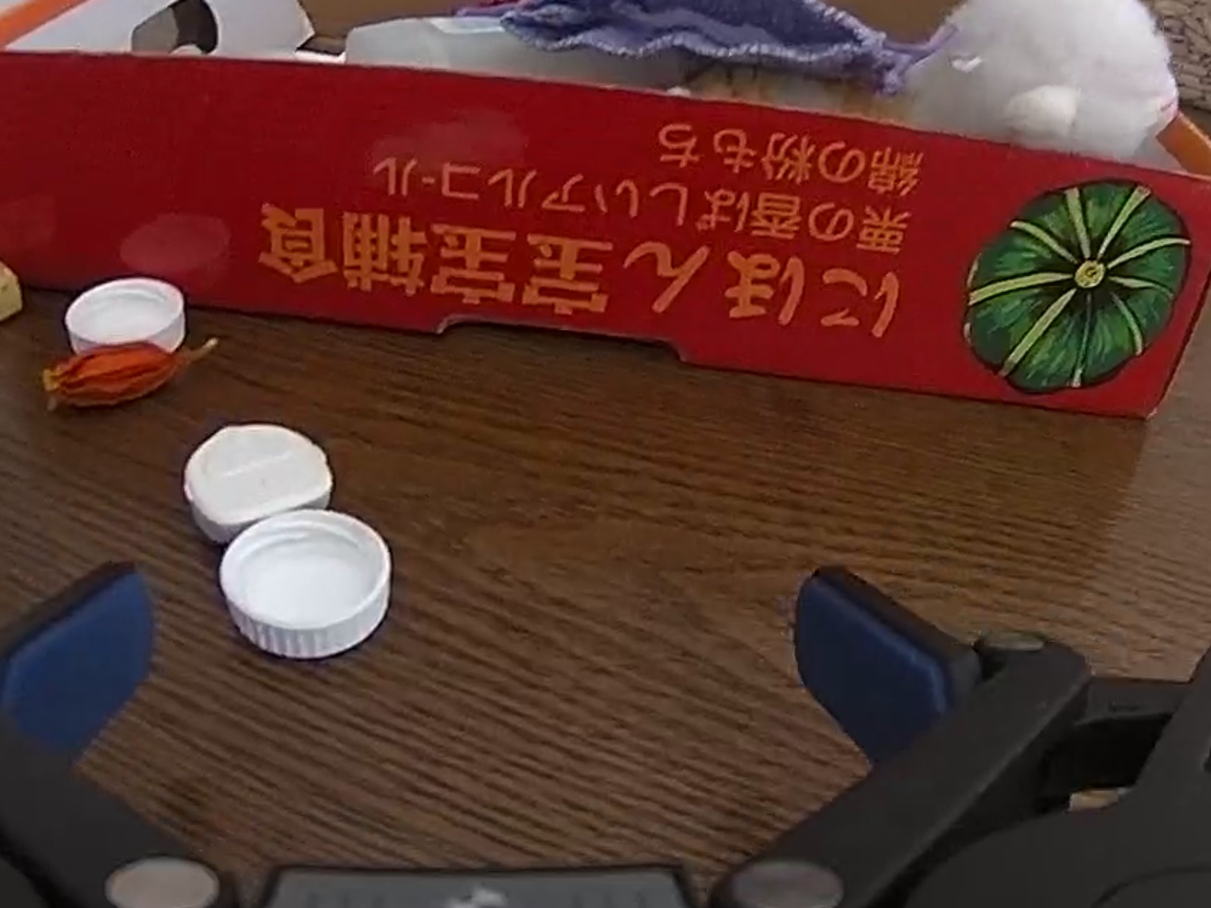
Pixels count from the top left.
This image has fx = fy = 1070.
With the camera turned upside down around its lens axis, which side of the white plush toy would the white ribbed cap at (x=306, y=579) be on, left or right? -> Right.
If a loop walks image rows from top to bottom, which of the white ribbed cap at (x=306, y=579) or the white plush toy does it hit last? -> The white ribbed cap.
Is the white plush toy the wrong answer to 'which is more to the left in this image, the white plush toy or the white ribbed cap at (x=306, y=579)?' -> Yes.
